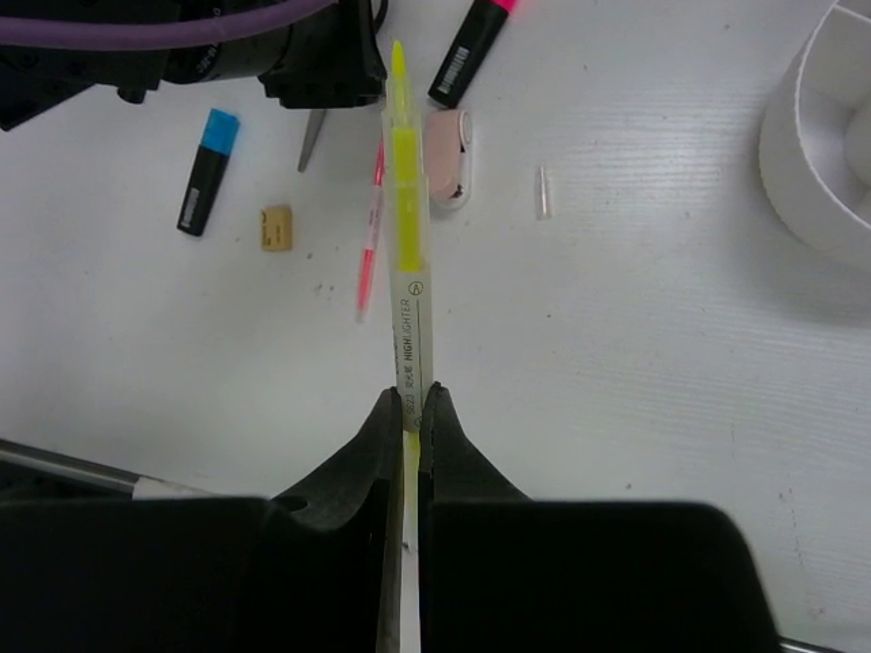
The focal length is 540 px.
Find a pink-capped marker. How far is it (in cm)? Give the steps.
Location: (485, 26)
Edges: (454, 39), (485, 56)
Size in the image = sqrt((485 - 454)^2 + (56 - 39)^2) = 35 px
True size: about 2.5 cm
Depth = focal length * true size / size in the image = 540 * 2.5 / 35 = 38.6 cm
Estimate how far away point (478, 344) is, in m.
0.385
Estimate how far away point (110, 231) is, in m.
0.489
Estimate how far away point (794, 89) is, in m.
0.246
